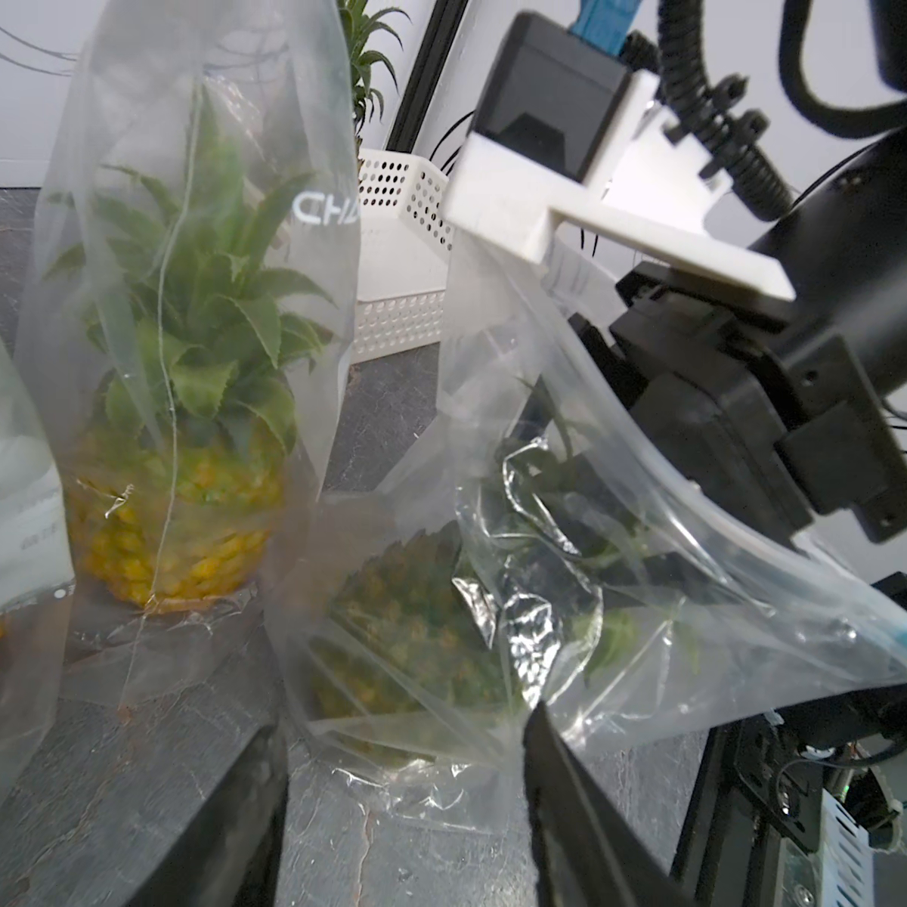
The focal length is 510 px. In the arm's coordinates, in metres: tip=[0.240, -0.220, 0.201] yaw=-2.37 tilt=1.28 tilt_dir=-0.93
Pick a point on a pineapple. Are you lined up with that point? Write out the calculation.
Pineapple: pixel (177, 524)
Spot straight below the gripper: (220, 890)
Offset right in the image ≈ -0.058 m
Offset up in the image ≈ 0.094 m
Image right, in the arm's axes = (cos(yaw), sin(yaw)) = (cos(-2.37), sin(-2.37)) = (-0.717, -0.697)
Image up, in the arm's axes = (-sin(yaw), cos(yaw)) = (0.697, -0.717)
Move = offset right × image right + offset up × image up = -0.058 × (-0.717, -0.697) + 0.094 × (0.697, -0.717) = (0.107, -0.027) m
New position = tip + move = (0.240, -0.220) + (0.107, -0.027) = (0.347, -0.247) m
Distance to move = √(0.107² + (-0.027)²) = 0.110 m
Lined up (within 0.02 m)? 0.110 ≥ 0.02, so no
